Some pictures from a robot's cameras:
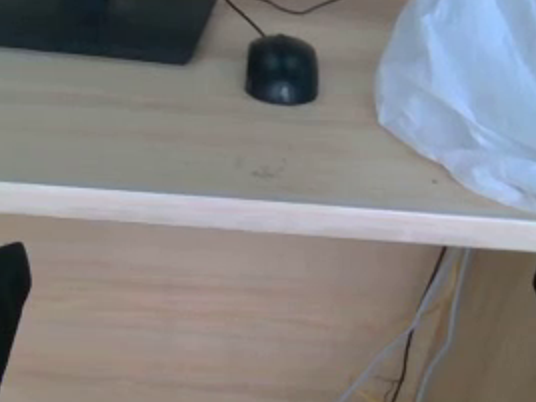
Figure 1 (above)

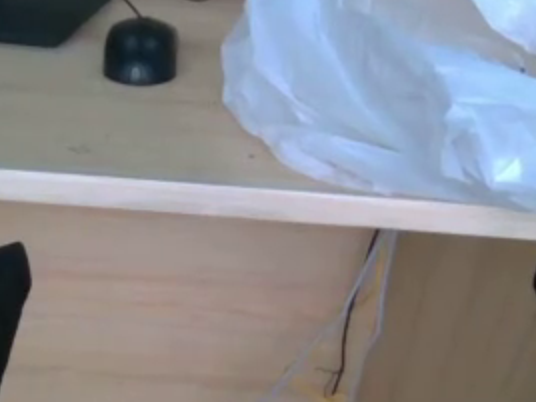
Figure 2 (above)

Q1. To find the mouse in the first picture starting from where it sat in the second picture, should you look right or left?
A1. right

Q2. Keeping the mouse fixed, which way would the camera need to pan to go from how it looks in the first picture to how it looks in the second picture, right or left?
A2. right

